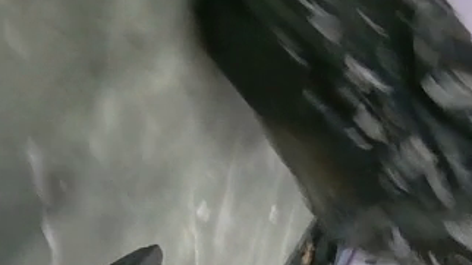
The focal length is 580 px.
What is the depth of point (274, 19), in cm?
16.6
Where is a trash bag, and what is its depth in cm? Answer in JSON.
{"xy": [377, 100], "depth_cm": 17.0}
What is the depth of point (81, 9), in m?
0.14
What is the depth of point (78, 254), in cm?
17.1
